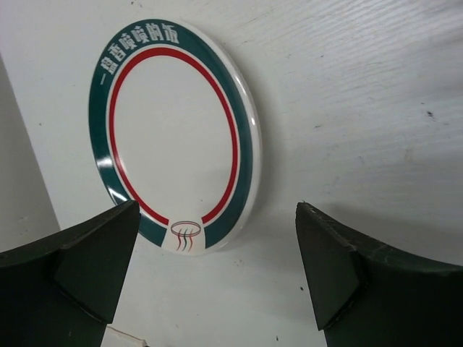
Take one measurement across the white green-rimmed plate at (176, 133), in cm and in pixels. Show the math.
Real size: about 17.0 cm
Edge pixels: (154, 19), (196, 253)
Apparent size = sqrt((196 - 154)^2 + (253 - 19)^2) = 238 px
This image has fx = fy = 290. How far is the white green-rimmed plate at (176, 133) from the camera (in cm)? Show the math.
Distance = focal length * real size / apparent size = 290 * 17.0 / 238 = 20.7 cm
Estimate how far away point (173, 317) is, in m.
0.309
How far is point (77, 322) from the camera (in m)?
0.090
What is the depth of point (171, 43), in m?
0.191
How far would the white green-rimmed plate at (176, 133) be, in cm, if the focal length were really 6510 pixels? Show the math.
Distance = focal length * real size / apparent size = 6510 * 17.0 / 238 = 465.0 cm
